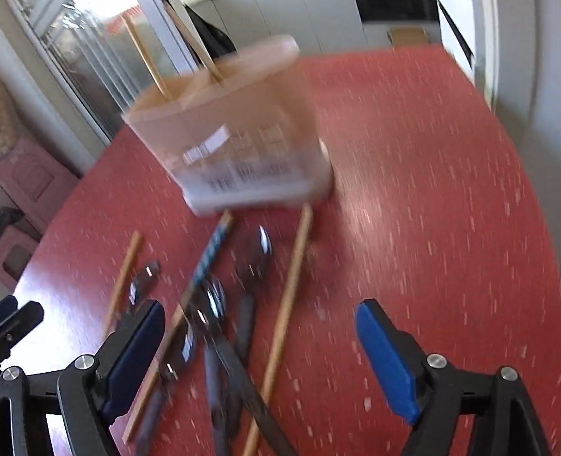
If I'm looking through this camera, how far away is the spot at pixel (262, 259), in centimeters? 23.9 cm
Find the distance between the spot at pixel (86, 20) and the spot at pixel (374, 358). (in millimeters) 997 mm
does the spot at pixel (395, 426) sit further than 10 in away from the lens No
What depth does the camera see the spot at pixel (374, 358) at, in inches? 3.6 in
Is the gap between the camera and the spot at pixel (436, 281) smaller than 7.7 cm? No
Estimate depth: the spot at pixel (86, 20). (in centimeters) 52.2 cm
